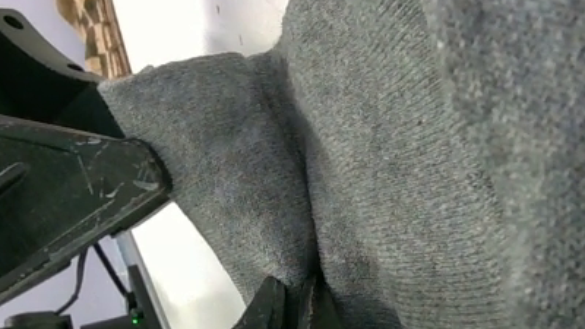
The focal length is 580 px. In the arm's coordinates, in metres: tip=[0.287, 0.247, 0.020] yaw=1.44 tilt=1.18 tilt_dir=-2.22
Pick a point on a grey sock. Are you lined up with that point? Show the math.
Grey sock: at (480, 125)
Going straight down, the gripper lands at: (346, 277)
Offset right in the picture ≈ 0.066 m
Offset up in the picture ≈ 0.058 m
Picture right, in the arm's axes = (cos(yaw), sin(yaw)) = (cos(1.44), sin(1.44)) = (0.130, 0.991)
Picture up, in the arm's axes = (-sin(yaw), cos(yaw)) = (-0.991, 0.130)
Move = offset right × picture right + offset up × picture up = 0.066 × (0.130, 0.991) + 0.058 × (-0.991, 0.130) = (-0.049, 0.073) m
Target = tip + move = (0.287, 0.247) + (-0.049, 0.073) = (0.238, 0.320) m
Length of the move = √((-0.049)² + 0.073²) = 0.088 m
Lined up (within 0.02 m)? 0.088 ≥ 0.02, so no
